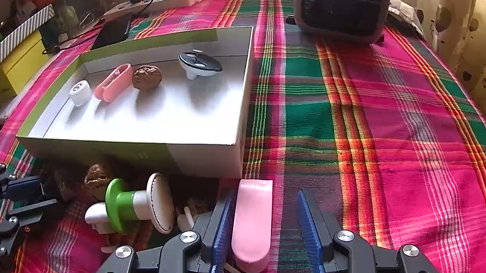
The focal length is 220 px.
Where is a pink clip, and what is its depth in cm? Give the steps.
Position in the image: (252, 221)
Edges: (233, 224), (271, 228)
Size in pixels = sqrt((271 - 233)^2 + (228 - 224)^2) = 38 px
True size ≈ 1.7 cm
Distance = focal length * true size / size in pixels = 220 * 1.7 / 38 = 9.8 cm
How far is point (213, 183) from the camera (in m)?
0.13
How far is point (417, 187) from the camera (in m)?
0.13
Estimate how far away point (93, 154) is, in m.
0.12
